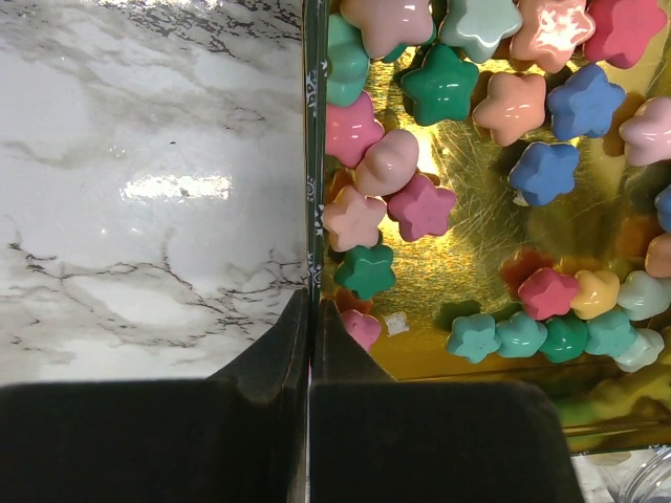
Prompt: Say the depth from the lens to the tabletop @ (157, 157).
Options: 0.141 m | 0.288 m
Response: 0.141 m

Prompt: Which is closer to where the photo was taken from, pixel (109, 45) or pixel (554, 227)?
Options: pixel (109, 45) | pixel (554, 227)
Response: pixel (109, 45)

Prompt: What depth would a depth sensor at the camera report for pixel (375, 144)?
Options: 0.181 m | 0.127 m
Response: 0.127 m

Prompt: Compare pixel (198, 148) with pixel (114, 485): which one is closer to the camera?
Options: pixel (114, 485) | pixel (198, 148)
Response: pixel (114, 485)

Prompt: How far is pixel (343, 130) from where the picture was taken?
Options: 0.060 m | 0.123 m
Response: 0.123 m

